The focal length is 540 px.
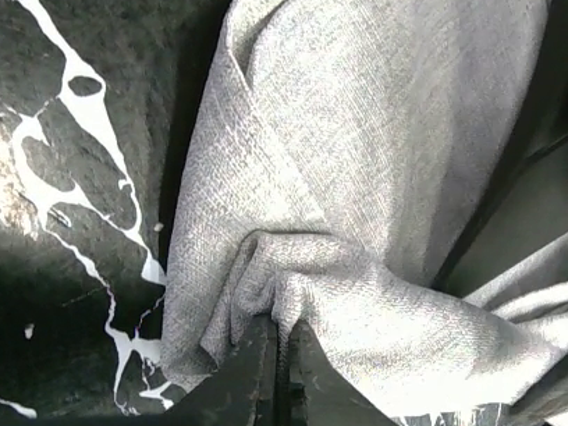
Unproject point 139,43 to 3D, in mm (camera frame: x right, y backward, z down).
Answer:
(-34, -133, -40)

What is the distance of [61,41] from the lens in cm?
12.2

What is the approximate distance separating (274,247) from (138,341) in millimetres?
44

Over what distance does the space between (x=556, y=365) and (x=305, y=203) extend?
0.089 m

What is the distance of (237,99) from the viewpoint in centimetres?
13.7

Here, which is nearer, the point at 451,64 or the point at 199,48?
the point at 199,48

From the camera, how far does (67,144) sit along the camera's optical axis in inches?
4.91

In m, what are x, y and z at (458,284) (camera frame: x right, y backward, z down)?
(0.067, -0.203, 0.027)

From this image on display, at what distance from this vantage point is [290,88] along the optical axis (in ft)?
0.535

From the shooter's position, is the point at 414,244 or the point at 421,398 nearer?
the point at 421,398

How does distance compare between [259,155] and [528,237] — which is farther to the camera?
[528,237]

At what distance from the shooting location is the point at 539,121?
0.572 feet

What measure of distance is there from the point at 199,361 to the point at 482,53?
16.0 cm

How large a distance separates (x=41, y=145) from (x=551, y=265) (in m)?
0.243

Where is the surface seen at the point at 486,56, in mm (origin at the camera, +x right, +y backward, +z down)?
(80, -217, -61)

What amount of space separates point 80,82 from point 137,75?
14 millimetres

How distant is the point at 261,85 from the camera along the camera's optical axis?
153mm

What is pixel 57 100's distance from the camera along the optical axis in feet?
0.402

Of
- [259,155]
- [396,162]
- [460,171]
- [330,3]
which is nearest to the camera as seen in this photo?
[259,155]

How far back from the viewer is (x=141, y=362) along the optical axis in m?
0.142

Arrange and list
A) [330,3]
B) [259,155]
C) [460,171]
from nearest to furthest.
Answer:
[259,155] < [330,3] < [460,171]

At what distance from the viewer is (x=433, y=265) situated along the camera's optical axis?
0.694ft
